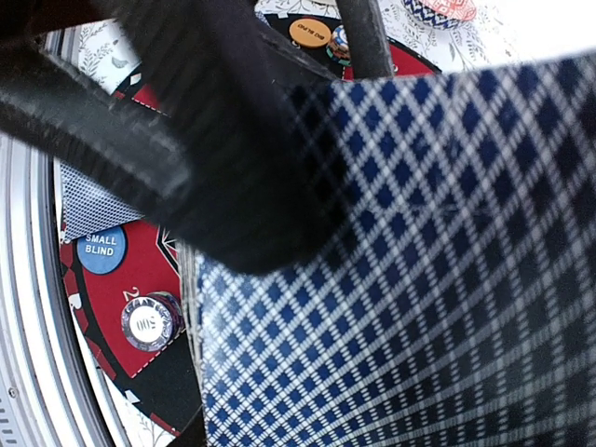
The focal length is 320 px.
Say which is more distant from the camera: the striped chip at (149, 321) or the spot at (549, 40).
The spot at (549, 40).

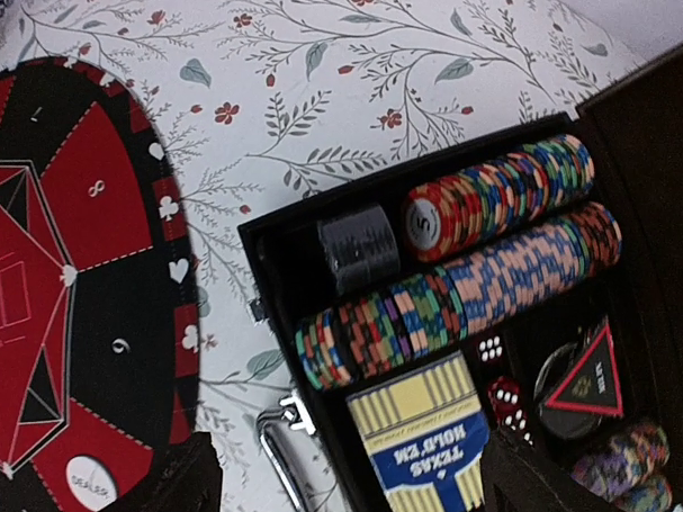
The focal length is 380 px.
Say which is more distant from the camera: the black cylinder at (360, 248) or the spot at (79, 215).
The spot at (79, 215).

